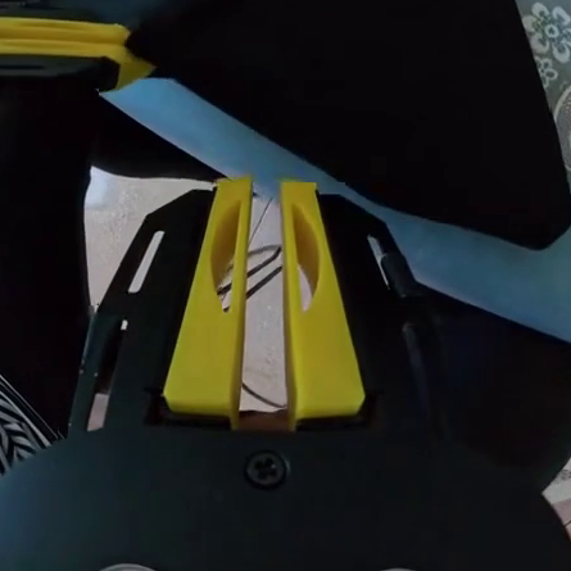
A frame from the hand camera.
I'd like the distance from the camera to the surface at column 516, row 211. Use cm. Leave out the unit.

20.1

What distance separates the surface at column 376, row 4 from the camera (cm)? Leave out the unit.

18.6

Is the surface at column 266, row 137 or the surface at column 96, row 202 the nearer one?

surface at column 266, row 137

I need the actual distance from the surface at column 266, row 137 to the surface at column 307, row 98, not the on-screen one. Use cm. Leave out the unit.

4.8

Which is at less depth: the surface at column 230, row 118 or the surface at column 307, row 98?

surface at column 307, row 98

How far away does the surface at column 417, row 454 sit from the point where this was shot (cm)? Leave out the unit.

5.5

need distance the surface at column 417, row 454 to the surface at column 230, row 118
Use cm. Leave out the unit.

26.2

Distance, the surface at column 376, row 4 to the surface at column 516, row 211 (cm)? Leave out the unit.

16.6

